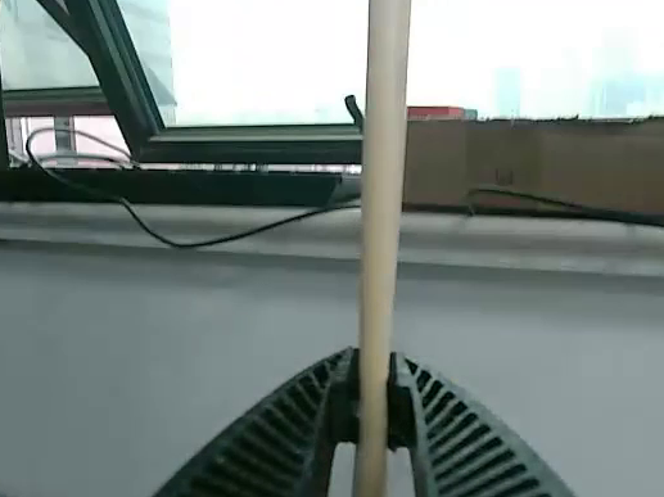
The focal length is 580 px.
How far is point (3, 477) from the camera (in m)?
0.529
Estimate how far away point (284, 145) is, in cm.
80.3
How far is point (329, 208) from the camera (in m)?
0.365
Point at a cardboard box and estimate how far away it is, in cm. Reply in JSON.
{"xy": [637, 166], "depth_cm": 30.2}
